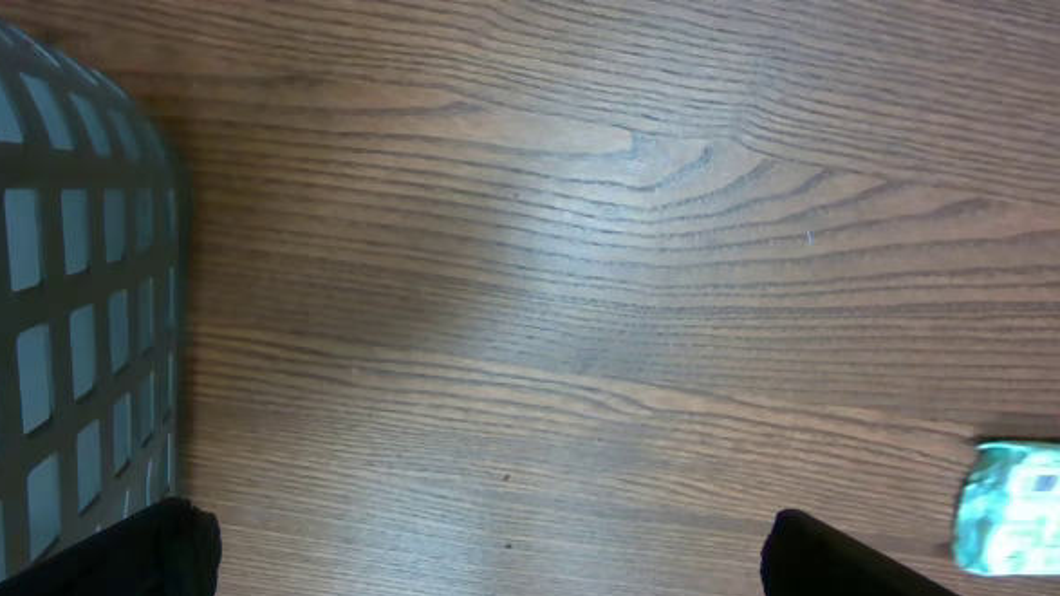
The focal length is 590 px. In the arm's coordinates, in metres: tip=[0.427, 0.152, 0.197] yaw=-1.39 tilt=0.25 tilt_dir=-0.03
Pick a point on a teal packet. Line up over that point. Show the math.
Teal packet: pixel (1010, 497)
Going straight down, the gripper lands at: (462, 307)
Gap right in the image ~ 0.307 m
Gap up in the image ~ -0.109 m
Image right, in the arm's axes = (cos(yaw), sin(yaw)) = (cos(-1.39), sin(-1.39)) = (0.180, -0.984)
Image up, in the arm's axes = (-sin(yaw), cos(yaw)) = (0.984, 0.180)
Move = gap right * image right + gap up * image up = 0.307 * (0.180, -0.984) + (-0.109) * (0.984, 0.180) = (-0.052, -0.322) m
Target = tip + move = (0.427, 0.152) + (-0.052, -0.322) = (0.375, -0.170) m
Length of the move = sqrt((-0.052)**2 + (-0.322)**2) = 0.326 m
Lined up already (within 0.02 m)? 0.326 >= 0.02, so no
